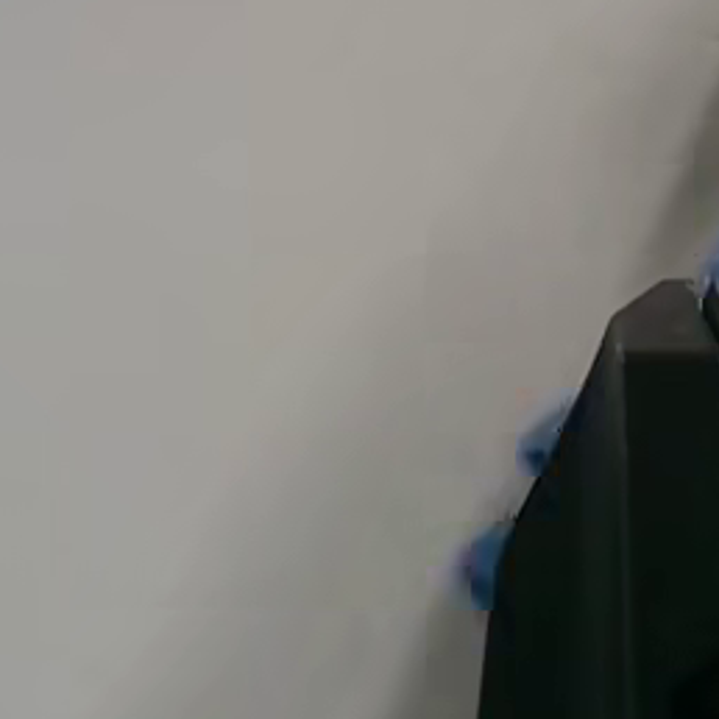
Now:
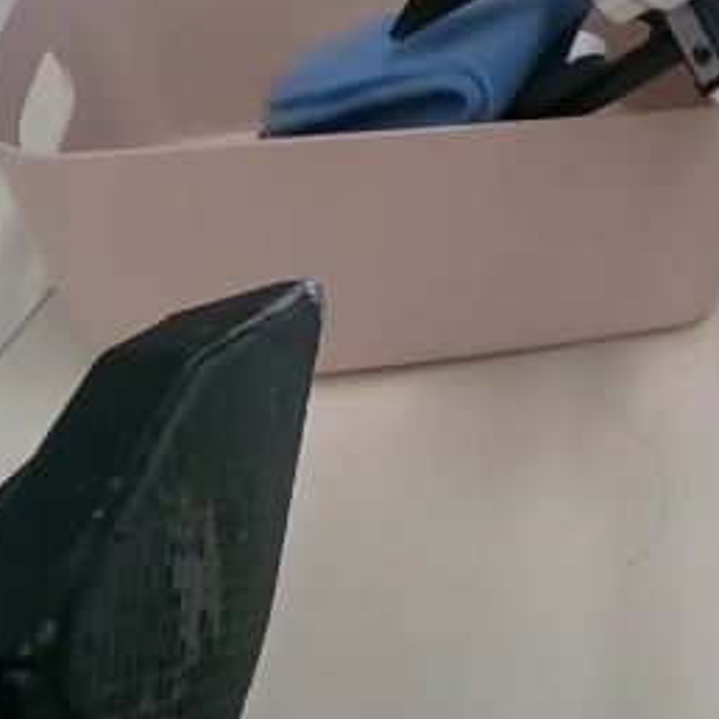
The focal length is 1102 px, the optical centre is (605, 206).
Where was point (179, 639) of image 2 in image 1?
on the gripper
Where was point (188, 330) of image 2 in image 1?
on the gripper
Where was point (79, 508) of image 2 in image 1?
on the gripper
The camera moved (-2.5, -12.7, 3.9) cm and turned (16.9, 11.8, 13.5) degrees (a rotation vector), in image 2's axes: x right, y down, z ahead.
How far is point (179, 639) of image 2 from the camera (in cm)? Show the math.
Match in image 1: it moves with the camera, so can't triangulate
Estimated depth ≈ 6.7 cm
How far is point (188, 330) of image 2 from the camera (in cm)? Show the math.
Match in image 1: it moves with the camera, so can't triangulate
Estimated depth ≈ 7.9 cm
